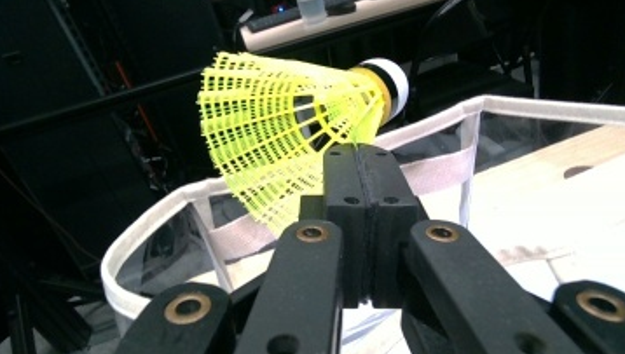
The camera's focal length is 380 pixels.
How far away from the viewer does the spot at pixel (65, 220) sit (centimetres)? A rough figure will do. 143 centimetres
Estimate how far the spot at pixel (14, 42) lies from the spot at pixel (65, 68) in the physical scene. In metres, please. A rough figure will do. 0.15 metres
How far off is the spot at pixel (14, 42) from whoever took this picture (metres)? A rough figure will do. 1.25 metres
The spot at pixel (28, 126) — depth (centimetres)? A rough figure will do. 98 centimetres
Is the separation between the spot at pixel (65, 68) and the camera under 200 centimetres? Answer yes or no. yes
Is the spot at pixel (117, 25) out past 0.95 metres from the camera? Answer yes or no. yes
